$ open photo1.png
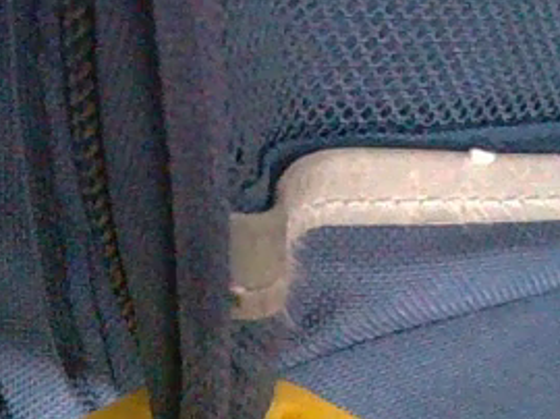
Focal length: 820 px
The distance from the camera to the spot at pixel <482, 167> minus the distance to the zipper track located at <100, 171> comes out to 0.022 m.
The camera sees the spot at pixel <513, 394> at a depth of 0.144 m.
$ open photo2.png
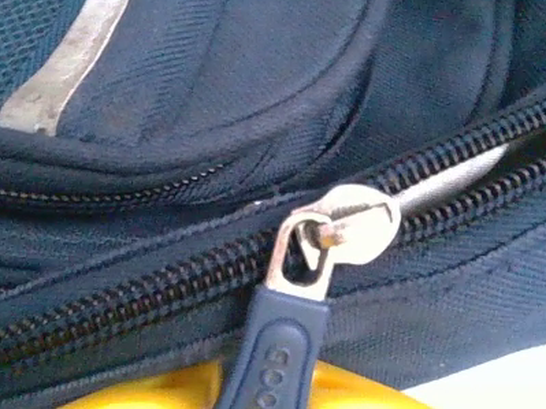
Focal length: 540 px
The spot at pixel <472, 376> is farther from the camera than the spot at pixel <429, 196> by 0.070 m.
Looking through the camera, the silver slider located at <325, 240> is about 0.085 m away.
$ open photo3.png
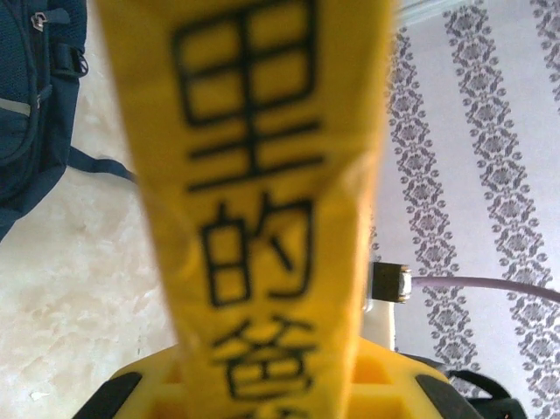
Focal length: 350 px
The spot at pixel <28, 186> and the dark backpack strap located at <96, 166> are 0.141 m apart.
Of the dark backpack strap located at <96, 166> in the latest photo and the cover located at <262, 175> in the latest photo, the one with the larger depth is the dark backpack strap.
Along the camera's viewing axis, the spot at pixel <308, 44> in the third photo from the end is 0.074 m out.
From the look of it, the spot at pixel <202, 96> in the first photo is 0.064 m from the camera.
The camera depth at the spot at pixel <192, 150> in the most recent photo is 0.047 m.
